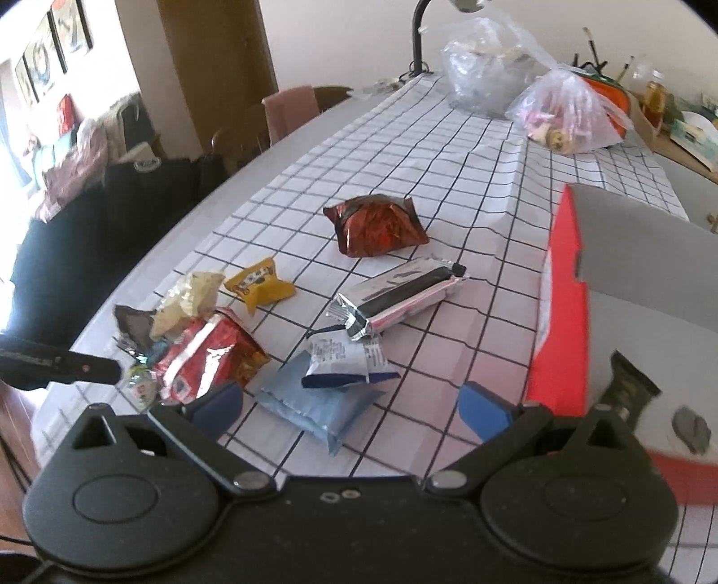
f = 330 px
Of the surface at 226,288 and the surface at 606,250, which sits deeper in the scene? surface at 226,288
Tell which is farther away: the surface at 339,254 or the surface at 516,287. surface at 339,254
Not the pixel distance, the real one: how far is the surface at 339,254 from the surface at 226,288 (centimeters)? Number only. 12.2
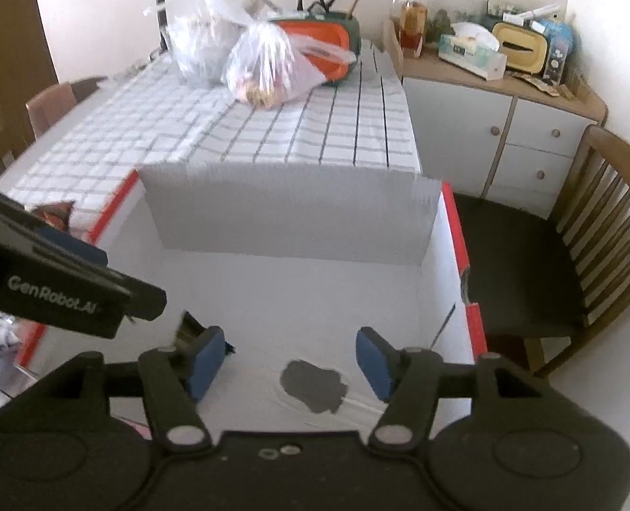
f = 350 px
Of the surface at 143,146 and the surface at 564,112, which sits deeper in the scene? surface at 564,112
Tell which is farther away: the surface at 378,347 or the surface at 154,271. surface at 154,271
Not the pixel distance, the real one: how far is the surface at 378,347 from the surface at 95,126 (centimeters)? Number only. 73.5
